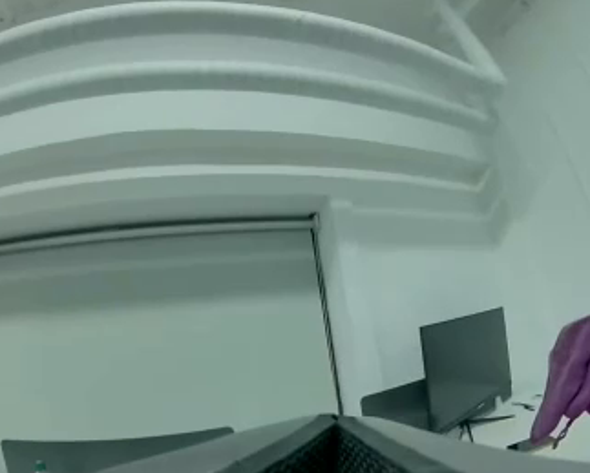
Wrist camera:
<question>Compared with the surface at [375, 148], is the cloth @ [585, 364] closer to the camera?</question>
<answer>Yes</answer>
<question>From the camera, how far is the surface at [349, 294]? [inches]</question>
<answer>39.6</answer>
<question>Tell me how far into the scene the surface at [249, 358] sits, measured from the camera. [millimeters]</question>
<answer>1036</answer>
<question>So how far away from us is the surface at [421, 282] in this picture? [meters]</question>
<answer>1.133</answer>
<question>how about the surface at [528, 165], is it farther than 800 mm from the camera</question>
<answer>Yes</answer>
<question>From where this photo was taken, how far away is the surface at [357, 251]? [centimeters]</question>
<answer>108.8</answer>
